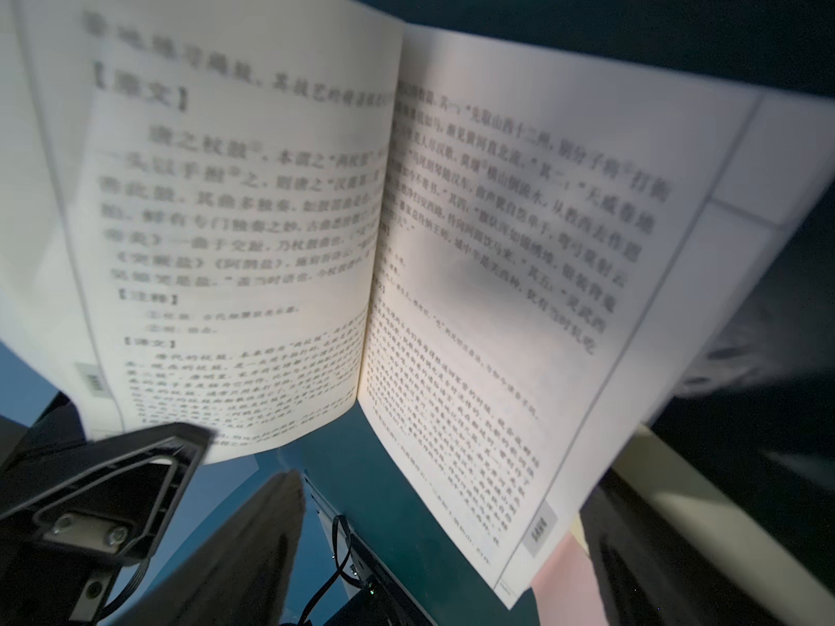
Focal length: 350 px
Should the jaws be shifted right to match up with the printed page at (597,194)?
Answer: Yes.
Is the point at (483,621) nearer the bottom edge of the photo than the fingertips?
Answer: Yes.
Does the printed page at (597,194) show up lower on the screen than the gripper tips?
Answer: No.
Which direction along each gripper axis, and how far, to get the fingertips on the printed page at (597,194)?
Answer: 37 mm to the right, 73 mm up and 18 mm forward.
